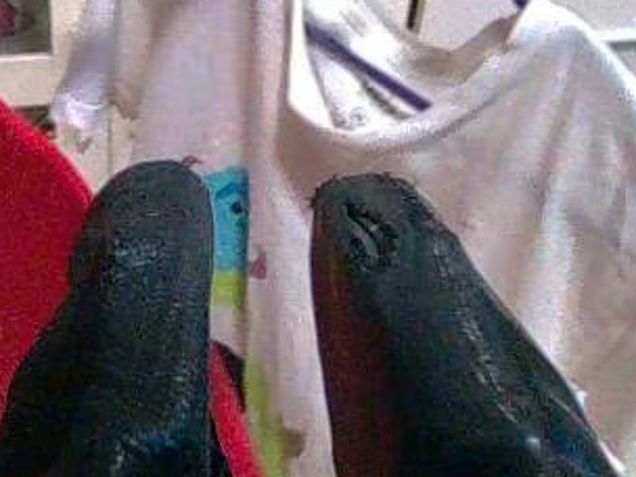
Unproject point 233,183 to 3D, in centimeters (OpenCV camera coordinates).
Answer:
(-4.5, -2.9, 44.9)

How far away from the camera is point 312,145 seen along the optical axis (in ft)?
1.274

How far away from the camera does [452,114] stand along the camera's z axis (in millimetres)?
346

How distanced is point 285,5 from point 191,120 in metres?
0.114

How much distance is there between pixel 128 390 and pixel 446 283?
0.028 metres

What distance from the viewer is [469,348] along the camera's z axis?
0.226 ft

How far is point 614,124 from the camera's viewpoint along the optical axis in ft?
1.046

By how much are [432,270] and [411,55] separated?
1.032 ft

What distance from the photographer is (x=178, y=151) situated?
488 millimetres

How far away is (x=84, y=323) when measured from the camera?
69mm

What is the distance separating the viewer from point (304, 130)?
0.387 m

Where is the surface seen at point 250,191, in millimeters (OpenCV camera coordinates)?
(-34, -24, 430)

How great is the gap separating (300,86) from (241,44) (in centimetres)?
6.0

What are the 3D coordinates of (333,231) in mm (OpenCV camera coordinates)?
(1, -1, 86)

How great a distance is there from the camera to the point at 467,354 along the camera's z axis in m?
0.069

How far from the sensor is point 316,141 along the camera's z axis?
386mm
